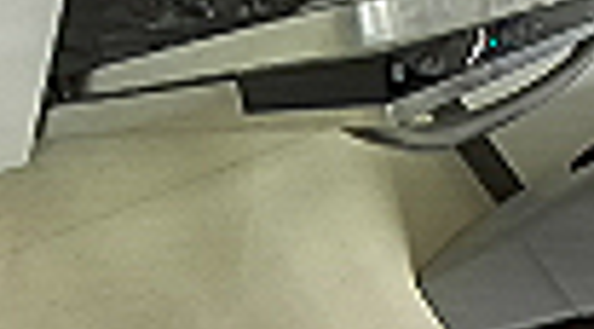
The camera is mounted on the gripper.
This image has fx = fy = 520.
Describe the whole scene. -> A wide, pale beige surface fills much of the lower left and middle of a tilted view. Dark and light shapes run along the top, with a curved grey piece at the upper right. Grey panels are visible at the lower right.
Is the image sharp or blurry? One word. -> Blurry
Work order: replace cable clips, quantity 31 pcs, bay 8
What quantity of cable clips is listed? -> The work order lists 31 pcs of cable clips.
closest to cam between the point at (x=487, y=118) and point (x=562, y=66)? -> The point at (x=487, y=118)
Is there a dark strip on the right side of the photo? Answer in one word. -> Yes
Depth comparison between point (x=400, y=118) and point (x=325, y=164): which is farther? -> Point (x=325, y=164)
